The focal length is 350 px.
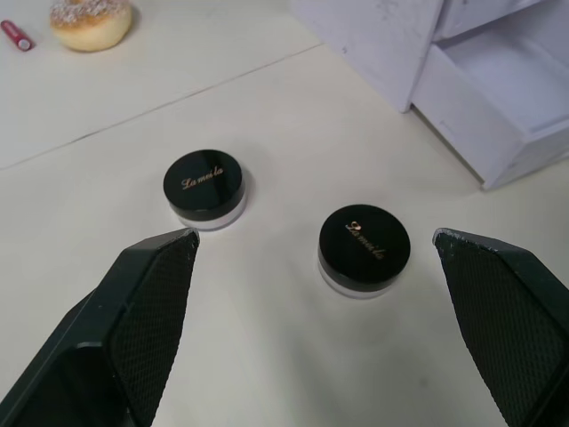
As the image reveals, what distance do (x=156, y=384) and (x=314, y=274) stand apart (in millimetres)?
156

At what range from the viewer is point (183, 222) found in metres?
0.24

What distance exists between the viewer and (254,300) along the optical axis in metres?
0.21

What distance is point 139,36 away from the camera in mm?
391

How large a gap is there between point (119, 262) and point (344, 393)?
153mm

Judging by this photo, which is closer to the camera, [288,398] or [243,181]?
[288,398]

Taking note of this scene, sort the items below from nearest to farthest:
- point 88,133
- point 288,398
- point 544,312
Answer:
point 544,312 → point 288,398 → point 88,133

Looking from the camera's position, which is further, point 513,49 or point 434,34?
point 513,49

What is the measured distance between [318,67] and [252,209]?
0.577 feet

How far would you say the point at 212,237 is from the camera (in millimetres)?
240

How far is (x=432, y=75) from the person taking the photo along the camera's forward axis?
0.836ft

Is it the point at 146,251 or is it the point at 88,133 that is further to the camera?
the point at 88,133

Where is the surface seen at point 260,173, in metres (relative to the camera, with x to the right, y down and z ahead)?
(-0.018, -0.030, 0.271)

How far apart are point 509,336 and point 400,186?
0.20m

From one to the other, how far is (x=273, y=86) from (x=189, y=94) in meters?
0.08

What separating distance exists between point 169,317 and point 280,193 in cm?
18.5

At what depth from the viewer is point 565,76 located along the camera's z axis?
0.29m

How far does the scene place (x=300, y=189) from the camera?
0.26 metres

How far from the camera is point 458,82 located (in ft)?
0.77

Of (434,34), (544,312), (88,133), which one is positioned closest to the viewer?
(544,312)

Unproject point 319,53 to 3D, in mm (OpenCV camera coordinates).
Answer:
(36, -160, 352)

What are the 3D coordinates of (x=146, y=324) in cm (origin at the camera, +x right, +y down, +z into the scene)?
(-2.7, 2.2, 6.7)

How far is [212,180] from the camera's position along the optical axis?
237 millimetres
